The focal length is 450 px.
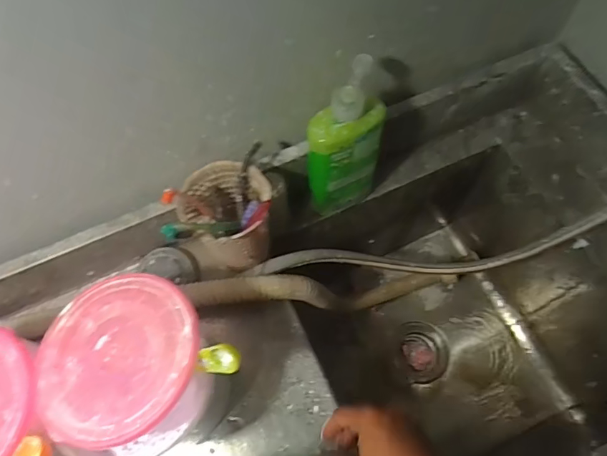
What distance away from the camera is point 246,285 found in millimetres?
566

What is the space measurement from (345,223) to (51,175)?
0.414 metres

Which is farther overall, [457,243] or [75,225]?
[457,243]

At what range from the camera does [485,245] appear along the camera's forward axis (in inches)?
34.72

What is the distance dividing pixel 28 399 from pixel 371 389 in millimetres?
593

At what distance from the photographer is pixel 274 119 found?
0.562 m

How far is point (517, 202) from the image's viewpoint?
0.728 m

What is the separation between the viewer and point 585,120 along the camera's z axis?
0.638m

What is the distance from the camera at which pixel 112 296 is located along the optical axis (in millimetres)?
451

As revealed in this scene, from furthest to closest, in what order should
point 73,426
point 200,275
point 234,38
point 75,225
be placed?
point 200,275
point 75,225
point 234,38
point 73,426

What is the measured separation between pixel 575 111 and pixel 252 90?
46.4 cm

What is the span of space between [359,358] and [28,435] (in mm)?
578

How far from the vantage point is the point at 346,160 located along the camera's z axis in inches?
21.44

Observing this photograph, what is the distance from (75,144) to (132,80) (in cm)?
9.0

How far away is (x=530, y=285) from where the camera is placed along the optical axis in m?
0.852

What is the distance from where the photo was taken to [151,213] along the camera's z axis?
562 mm

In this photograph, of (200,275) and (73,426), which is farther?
(200,275)

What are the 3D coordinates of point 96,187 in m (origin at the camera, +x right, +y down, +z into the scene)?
(-0.236, -0.046, 0.516)

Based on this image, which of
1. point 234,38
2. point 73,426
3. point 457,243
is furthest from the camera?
point 457,243

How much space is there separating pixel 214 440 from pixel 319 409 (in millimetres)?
133

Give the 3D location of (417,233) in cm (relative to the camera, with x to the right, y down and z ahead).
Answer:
(23.4, 1.0, 93.5)

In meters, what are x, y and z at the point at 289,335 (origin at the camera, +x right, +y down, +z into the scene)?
(-0.018, 0.138, 0.584)
